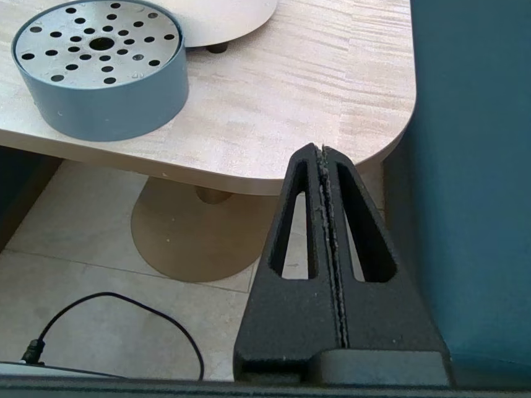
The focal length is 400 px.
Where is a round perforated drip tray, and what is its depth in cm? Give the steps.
Position in the image: (100, 70)
Edges: (21, 77), (186, 61)
Size in the image = sqrt((186 - 21)^2 + (77 - 61)^2) = 166 px
Actual size: about 11.3 cm
Depth = focal length * actual size / size in the image = 400 * 11.3 / 166 = 27.2 cm
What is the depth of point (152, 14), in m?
0.33
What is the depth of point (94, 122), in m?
0.28
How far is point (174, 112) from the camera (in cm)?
32.1
